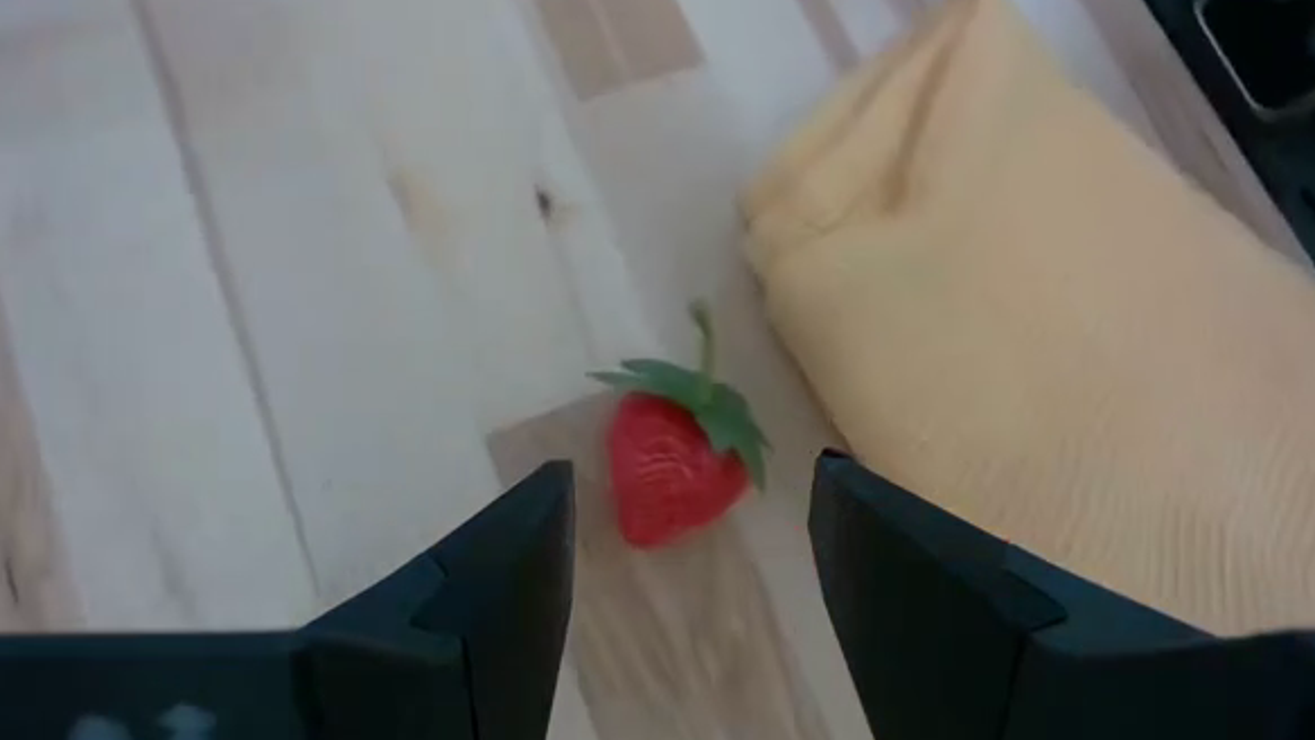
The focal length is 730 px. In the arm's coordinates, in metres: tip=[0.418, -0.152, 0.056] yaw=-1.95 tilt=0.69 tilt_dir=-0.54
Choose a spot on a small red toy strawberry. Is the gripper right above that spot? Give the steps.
Small red toy strawberry: pixel (686, 443)
Where the gripper would land: (647, 521)
Error right in the picture ≈ 0.006 m
Error up in the picture ≈ 0.013 m
Picture right, in the arm's axes = (cos(yaw), sin(yaw)) = (cos(-1.95), sin(-1.95)) = (-0.370, -0.929)
Picture up, in the arm's axes = (-sin(yaw), cos(yaw)) = (0.929, -0.370)
Move = error right × picture right + error up × picture up = 0.006 × (-0.370, -0.929) + 0.013 × (0.929, -0.370) = (0.010, -0.010) m
New position = tip + move = (0.418, -0.152) + (0.010, -0.010) = (0.428, -0.162) m
Distance to move = √(0.010² + (-0.010)²) = 0.014 m
Lined up (within 0.02 m)? 0.014 < 0.02, so yes
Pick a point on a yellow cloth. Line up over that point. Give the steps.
Yellow cloth: pixel (1061, 344)
Where the gripper would land: (647, 521)
Error right in the picture ≈ 0.095 m
Error up in the picture ≈ 0.040 m
Picture right, in the arm's axes = (cos(yaw), sin(yaw)) = (cos(-1.95), sin(-1.95)) = (-0.370, -0.929)
Picture up, in the arm's axes = (-sin(yaw), cos(yaw)) = (0.929, -0.370)
Move = error right × picture right + error up × picture up = 0.095 × (-0.370, -0.929) + 0.040 × (0.929, -0.370) = (0.002, -0.103) m
New position = tip + move = (0.418, -0.152) + (0.002, -0.103) = (0.420, -0.255) m
Distance to move = √(0.002² + (-0.103)²) = 0.103 m
Lined up to begin with (within 0.02 m)? 0.103 ≥ 0.02, so no
